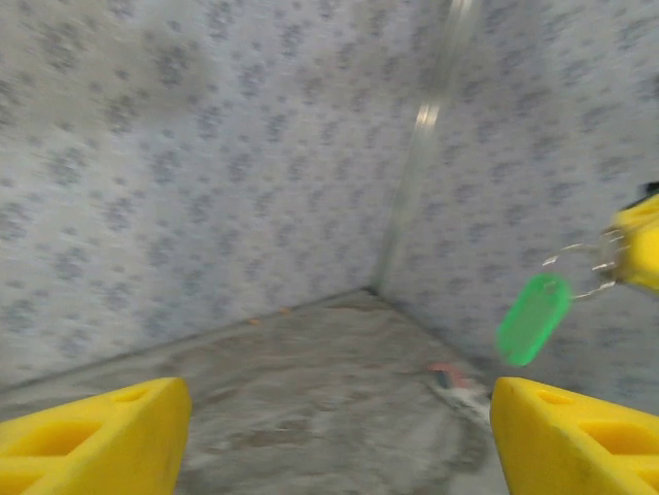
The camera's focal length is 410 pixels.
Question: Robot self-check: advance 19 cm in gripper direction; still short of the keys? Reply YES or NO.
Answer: NO

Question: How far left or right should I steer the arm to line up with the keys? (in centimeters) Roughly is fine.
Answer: Right by 9 cm

